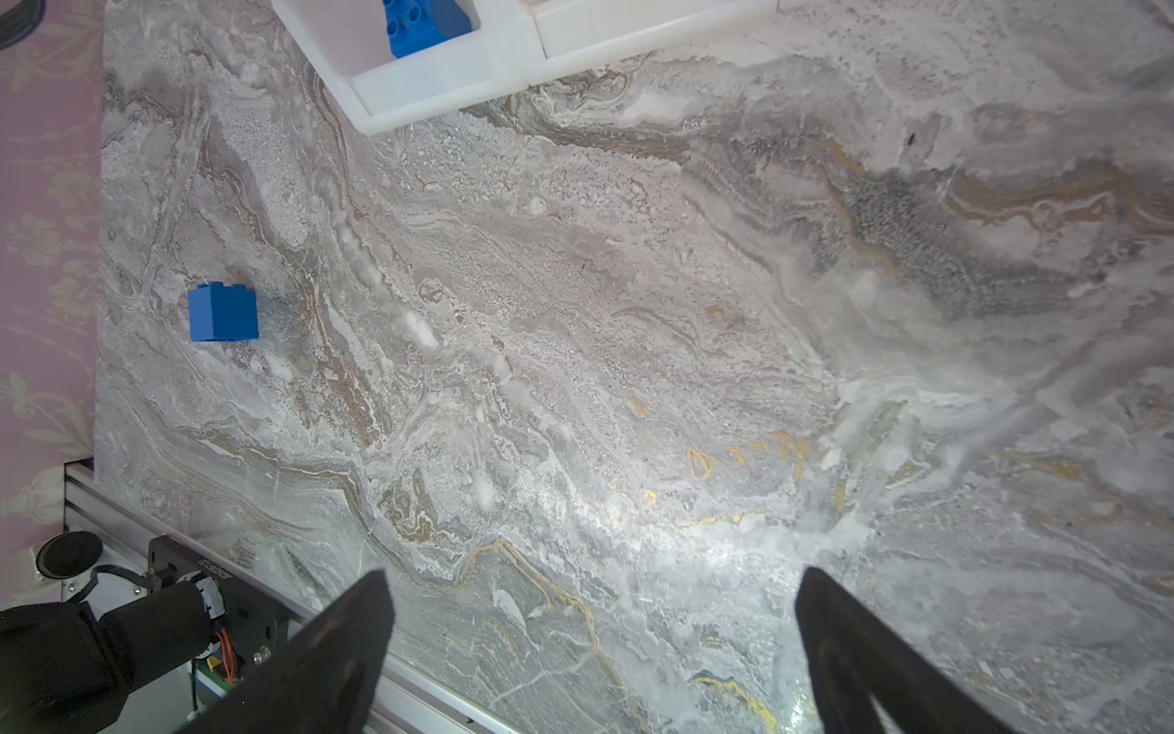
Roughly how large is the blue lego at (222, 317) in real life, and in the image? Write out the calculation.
Physical span ≈ 4.3 cm
Endpoints: (222, 283), (223, 341)
Span in pixels = √((223 - 222)² + (341 - 283)²) = 58 px
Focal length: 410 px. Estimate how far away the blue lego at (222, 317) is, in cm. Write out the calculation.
Distance from the camera = focal length · physical span / span in pixels = 410 · 4.3 / 58 = 30.4 cm
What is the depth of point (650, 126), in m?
0.22
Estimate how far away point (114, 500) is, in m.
0.45
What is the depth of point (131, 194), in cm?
41.8
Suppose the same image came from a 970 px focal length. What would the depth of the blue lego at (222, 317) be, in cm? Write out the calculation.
Distance from the camera = focal length · physical span / span in pixels = 970 · 4.3 / 58 = 71.9 cm
